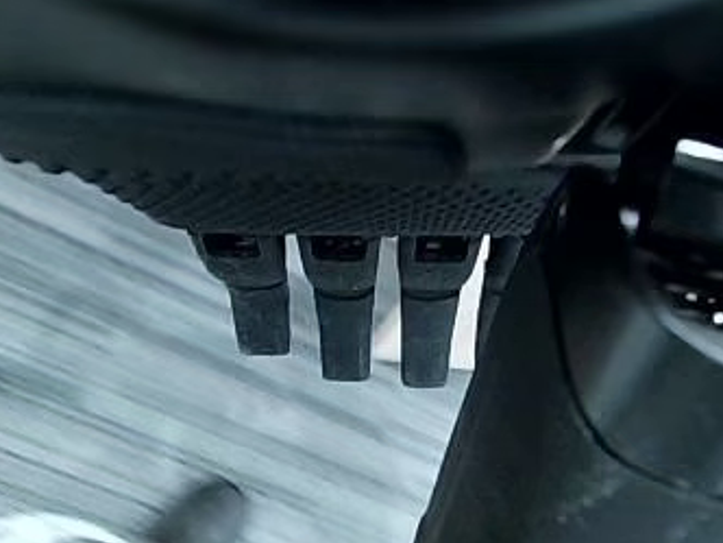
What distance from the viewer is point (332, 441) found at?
585 millimetres

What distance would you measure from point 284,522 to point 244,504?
3.7 cm

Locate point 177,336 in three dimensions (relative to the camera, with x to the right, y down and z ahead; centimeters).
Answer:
(-16.2, 5.9, 59.2)

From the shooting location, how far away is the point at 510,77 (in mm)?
56

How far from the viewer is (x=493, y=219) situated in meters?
0.090

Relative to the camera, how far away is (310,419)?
0.588 m

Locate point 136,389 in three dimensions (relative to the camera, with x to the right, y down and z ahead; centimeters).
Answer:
(-19.4, 10.3, 57.5)

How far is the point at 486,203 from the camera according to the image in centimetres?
8.5

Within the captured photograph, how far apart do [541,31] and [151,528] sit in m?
0.577

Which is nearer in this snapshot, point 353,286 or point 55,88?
point 55,88

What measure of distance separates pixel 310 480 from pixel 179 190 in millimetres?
524

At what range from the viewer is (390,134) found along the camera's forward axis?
0.213 feet

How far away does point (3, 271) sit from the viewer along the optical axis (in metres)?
0.588

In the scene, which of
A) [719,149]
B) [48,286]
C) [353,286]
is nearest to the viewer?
[719,149]

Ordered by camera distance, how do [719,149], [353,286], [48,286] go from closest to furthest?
[719,149] < [353,286] < [48,286]

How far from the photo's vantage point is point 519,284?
0.062 meters

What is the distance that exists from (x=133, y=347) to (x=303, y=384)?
0.150 meters

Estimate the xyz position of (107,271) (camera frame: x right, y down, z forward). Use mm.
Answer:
(-222, 2, 600)

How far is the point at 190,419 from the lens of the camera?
1.881 feet

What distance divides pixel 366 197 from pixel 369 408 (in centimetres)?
52.8

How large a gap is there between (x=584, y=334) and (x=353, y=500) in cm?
55.8

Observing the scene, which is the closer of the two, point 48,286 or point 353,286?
point 353,286

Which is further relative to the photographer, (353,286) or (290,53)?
(353,286)
